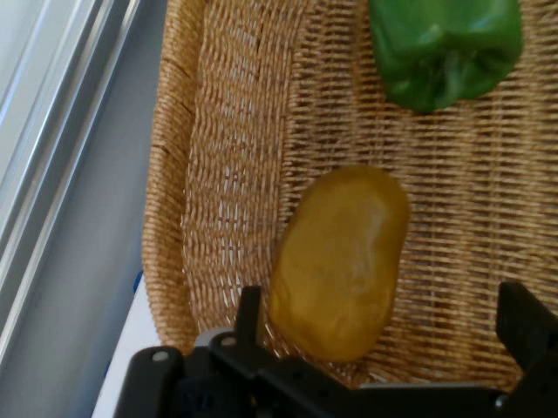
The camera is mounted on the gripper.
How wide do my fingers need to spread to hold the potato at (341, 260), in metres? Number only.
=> 0.055
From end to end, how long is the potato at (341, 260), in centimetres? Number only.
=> 9.1
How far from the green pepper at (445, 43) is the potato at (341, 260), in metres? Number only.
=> 0.104
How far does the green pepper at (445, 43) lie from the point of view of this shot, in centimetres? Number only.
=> 22.9
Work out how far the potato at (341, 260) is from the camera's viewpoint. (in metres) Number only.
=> 0.229
